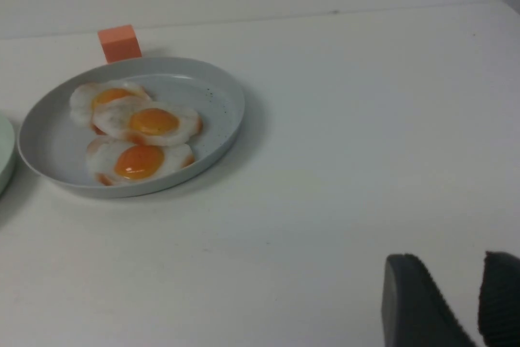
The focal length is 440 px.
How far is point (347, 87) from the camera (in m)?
0.426
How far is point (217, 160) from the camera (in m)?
0.357
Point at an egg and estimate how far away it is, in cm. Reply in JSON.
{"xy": [143, 122], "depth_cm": 36.6}
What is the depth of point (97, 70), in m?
0.428
